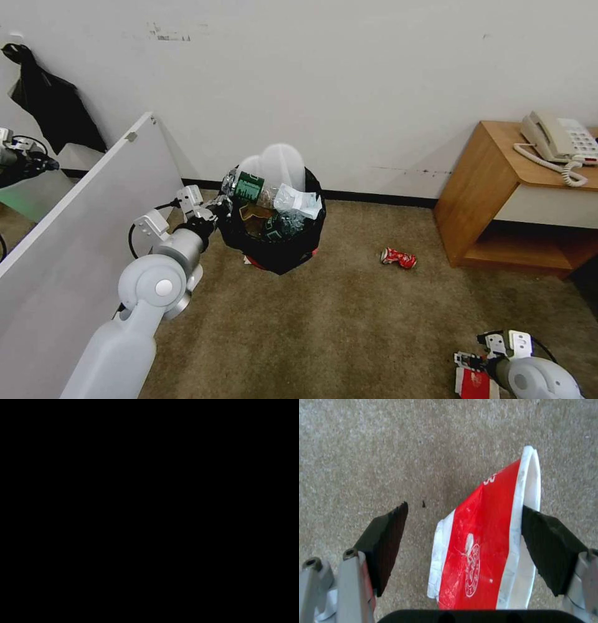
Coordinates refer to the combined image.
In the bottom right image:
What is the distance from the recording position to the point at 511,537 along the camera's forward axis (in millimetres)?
110

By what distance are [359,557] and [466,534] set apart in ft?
0.324

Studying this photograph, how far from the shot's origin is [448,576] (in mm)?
157

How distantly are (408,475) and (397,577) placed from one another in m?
0.094

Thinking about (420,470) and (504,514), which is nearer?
(504,514)

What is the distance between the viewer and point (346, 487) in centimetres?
18.0

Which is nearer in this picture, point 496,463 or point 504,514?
point 504,514

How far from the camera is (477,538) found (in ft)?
0.464

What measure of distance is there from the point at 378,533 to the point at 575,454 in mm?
242

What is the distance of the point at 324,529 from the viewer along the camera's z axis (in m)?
0.179

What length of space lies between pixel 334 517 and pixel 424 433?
5.20 inches

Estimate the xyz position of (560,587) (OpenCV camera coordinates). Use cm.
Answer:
(6.2, 3.2, 8.3)

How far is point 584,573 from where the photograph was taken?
71mm

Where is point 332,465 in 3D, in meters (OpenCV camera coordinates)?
(-0.137, -0.040, 0.178)

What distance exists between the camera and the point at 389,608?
183 mm

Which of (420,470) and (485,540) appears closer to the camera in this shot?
(485,540)

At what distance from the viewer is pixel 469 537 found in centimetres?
14.9

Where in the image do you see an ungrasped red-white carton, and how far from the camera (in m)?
(486, 545), 0.130 m
